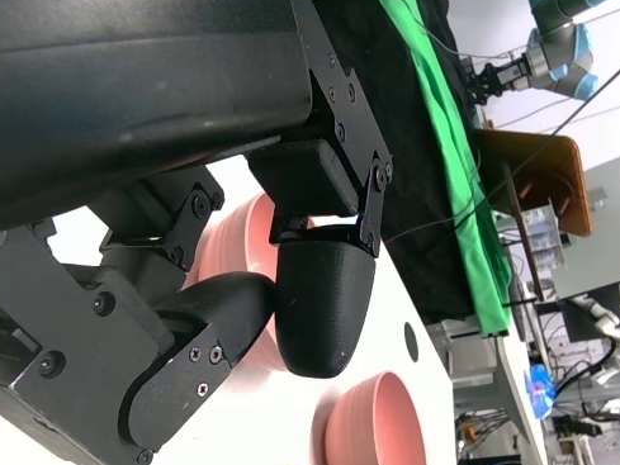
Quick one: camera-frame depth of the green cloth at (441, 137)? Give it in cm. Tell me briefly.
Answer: The green cloth at (441, 137) sits 96.2 centimetres from the camera.
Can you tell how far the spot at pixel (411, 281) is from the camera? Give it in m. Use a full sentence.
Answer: The distance from the camera to the spot at pixel (411, 281) is 1.125 metres.
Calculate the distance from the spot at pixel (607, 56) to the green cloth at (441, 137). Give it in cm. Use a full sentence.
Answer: Going straight from the spot at pixel (607, 56) to the green cloth at (441, 137) covers 157.8 centimetres.
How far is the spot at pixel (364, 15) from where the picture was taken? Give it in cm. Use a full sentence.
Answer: In camera coordinates, the spot at pixel (364, 15) has a depth of 86.2 centimetres.
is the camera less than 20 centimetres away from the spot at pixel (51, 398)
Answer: yep
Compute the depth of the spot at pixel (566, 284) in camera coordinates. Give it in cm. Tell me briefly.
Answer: The spot at pixel (566, 284) sits 157.7 centimetres from the camera.
